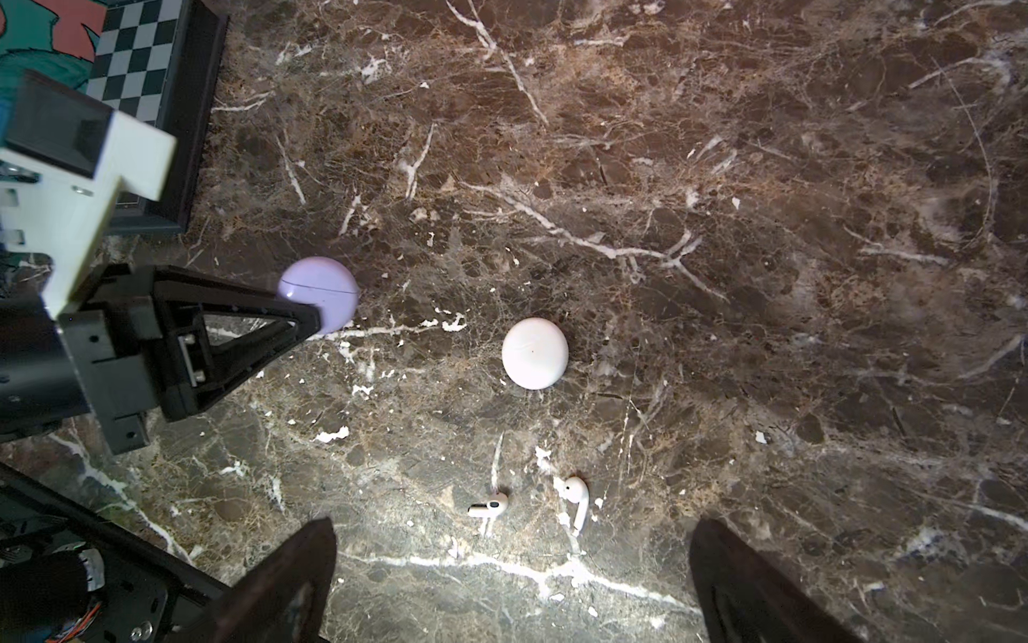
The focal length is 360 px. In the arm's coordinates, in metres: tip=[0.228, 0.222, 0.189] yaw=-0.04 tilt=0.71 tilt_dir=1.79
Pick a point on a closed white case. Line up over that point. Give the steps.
Closed white case: pixel (535, 351)
Spot straight below the gripper: (563, 459)
Offset right in the picture ≈ -0.016 m
Offset up in the picture ≈ 0.071 m
Picture right, in the arm's axes = (cos(yaw), sin(yaw)) = (cos(-0.04), sin(-0.04)) = (0.999, -0.040)
Picture up, in the arm's axes = (-sin(yaw), cos(yaw)) = (0.040, 0.999)
Move = offset right · picture right + offset up · picture up = -0.016 · (0.999, -0.040) + 0.071 · (0.040, 0.999) = (-0.013, 0.072) m
Goal = tip + move = (0.228, 0.222) + (-0.013, 0.072) = (0.215, 0.294) m
Length of the move = √((-0.013)² + 0.072²) = 0.073 m
Lined up before moving (within 0.02 m)? 0.073 ≥ 0.02, so no
